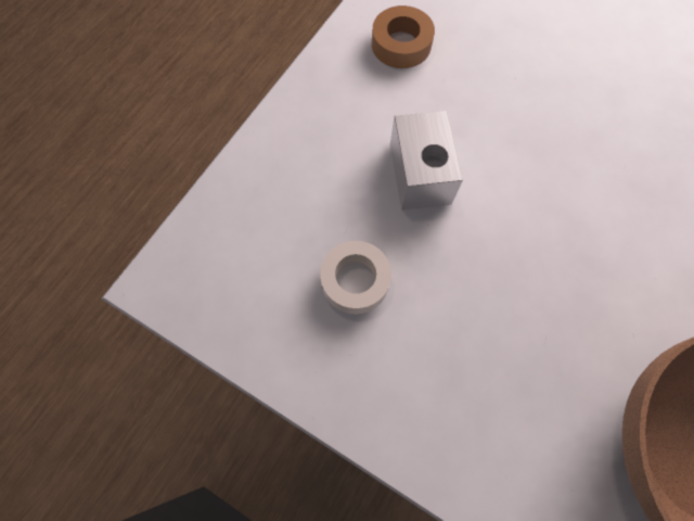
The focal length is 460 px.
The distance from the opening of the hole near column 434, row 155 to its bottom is 17 millimetres.
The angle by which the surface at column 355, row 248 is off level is 1°.
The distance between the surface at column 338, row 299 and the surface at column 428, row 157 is 141 millimetres.
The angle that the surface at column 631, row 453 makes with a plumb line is 7°.
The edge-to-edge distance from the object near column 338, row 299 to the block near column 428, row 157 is 47 millimetres.
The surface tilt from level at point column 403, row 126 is 0°.
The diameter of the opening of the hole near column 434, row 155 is 22 millimetres.
